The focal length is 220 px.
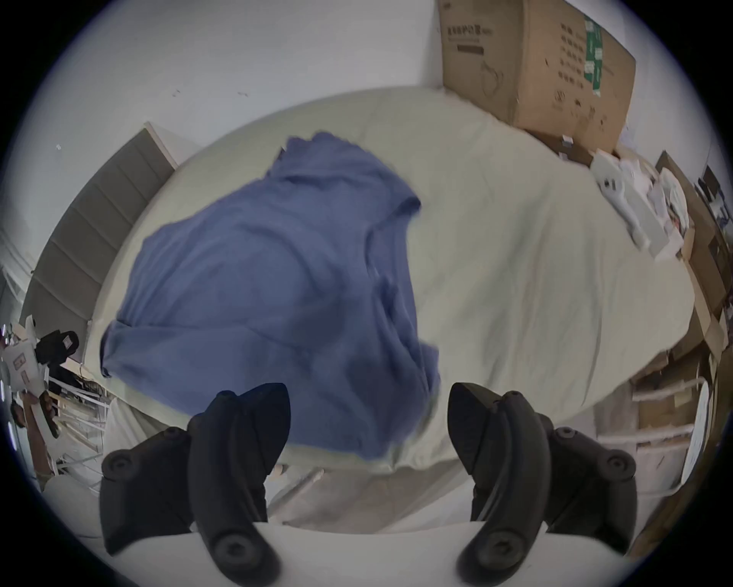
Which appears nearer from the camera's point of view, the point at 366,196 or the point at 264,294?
the point at 264,294

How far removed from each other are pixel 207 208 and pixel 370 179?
0.326m

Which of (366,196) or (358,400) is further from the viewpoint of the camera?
(366,196)

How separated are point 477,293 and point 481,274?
0.079ft

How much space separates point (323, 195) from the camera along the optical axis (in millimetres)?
286

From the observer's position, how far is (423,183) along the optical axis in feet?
0.916

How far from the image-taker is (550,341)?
158 millimetres

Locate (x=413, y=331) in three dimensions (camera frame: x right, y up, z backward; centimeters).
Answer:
(4.1, -3.3, -18.4)

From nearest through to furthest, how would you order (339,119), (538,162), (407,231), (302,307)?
(302,307) → (407,231) → (538,162) → (339,119)

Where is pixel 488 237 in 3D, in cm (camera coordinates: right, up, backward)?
(14.3, 6.5, -22.3)

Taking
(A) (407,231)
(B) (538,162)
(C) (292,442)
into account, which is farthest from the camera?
(B) (538,162)

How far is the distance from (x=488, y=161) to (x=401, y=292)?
0.305 meters

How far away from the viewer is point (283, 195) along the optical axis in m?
0.306

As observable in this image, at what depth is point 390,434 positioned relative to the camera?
15.1cm

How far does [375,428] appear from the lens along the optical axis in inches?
6.07

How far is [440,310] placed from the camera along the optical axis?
192mm

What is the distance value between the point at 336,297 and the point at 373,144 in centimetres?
32.6

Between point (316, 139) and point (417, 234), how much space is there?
0.334 m

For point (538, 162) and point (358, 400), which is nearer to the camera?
point (358, 400)

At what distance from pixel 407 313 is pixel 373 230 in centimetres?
10.6

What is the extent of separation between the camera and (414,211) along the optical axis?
255 millimetres

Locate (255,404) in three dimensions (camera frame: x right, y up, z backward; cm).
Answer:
(-4.3, -4.3, -7.1)

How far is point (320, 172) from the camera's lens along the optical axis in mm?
303
